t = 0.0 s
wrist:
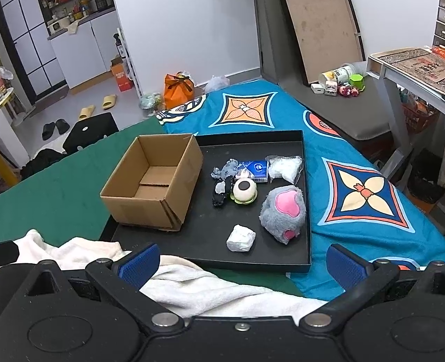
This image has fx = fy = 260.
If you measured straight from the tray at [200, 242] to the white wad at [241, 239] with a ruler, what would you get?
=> Somewhere around 0.087 m.
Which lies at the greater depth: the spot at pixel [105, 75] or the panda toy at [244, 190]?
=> The spot at pixel [105, 75] is the more distant one.
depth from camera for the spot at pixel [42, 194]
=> Around 0.682 m.
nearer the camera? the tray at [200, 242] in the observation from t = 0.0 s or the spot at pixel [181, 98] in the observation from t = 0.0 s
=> the tray at [200, 242] in the observation from t = 0.0 s
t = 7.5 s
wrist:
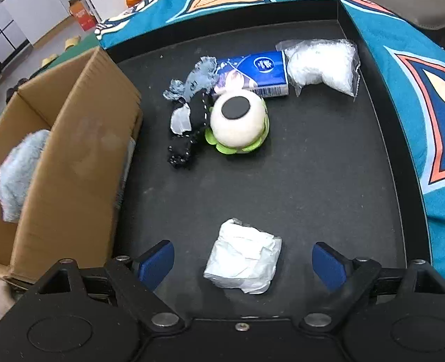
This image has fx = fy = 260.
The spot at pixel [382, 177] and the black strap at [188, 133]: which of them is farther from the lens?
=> It would be the black strap at [188, 133].
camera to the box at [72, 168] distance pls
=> Looks like 0.164 m.
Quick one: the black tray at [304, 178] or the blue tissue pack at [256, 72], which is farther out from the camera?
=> The blue tissue pack, it's more distant.
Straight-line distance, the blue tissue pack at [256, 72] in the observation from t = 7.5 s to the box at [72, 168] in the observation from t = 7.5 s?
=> Around 0.176 m, point to point.
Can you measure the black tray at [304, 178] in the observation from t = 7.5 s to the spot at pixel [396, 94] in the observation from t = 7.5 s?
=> 0.130 m
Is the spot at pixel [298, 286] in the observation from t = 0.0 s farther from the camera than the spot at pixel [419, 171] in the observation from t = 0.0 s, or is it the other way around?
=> The farther one is the spot at pixel [419, 171] in the observation from t = 0.0 s.
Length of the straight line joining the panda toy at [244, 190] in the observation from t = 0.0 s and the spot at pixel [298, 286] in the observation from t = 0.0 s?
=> Around 0.212 m, point to point.
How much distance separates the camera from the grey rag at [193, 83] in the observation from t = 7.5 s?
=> I'd estimate 0.238 m.
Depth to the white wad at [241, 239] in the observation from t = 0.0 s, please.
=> It's about 0.433 m away.
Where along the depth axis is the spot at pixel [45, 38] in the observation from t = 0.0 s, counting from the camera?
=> The camera is 2.210 m from the spot at pixel [45, 38] in the observation from t = 0.0 s.
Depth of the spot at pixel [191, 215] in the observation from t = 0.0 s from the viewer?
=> Close to 0.525 m.
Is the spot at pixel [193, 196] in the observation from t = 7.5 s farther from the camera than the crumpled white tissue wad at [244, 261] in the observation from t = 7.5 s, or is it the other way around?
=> It would be the spot at pixel [193, 196] in the observation from t = 7.5 s.
